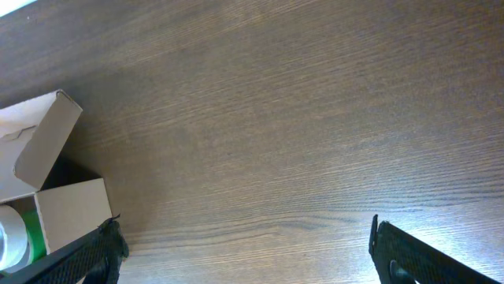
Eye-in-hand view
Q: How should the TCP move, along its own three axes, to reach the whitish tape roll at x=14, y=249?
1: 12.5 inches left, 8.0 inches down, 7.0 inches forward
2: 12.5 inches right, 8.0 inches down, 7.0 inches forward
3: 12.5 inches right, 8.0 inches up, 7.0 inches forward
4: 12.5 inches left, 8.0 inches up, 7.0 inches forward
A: 1
